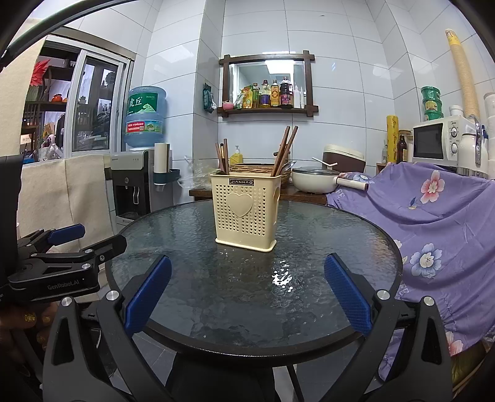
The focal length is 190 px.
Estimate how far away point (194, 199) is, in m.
1.19
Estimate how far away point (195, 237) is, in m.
0.46
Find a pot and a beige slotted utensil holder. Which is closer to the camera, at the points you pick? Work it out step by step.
Pot: pixel (310, 179), depth ≈ 96.7 cm
Beige slotted utensil holder: pixel (244, 198), depth ≈ 37.8 cm
Depths: 37.8 < 96.7
Closer to the camera: beige slotted utensil holder
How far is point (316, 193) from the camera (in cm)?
99.4
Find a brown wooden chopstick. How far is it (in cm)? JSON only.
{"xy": [286, 136], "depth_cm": 39.5}
